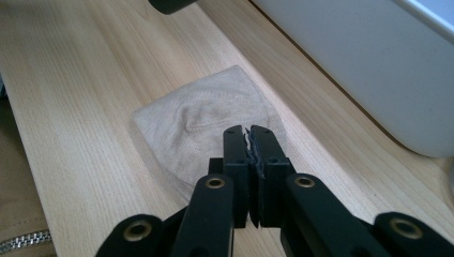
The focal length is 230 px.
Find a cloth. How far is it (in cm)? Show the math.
Pixel: (198, 129)
Edges: (152, 150), (272, 105)
Size in pixels = √((272 − 152)² + (150 − 105)²) = 128 px
Actual size ≈ 9.1 cm
Distance from the camera = focal length × actual size / size in pixels = 230 × 9.1 / 128 = 16.4 cm
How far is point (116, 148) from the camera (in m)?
0.16
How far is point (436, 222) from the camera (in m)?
0.14
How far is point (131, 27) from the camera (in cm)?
20.9
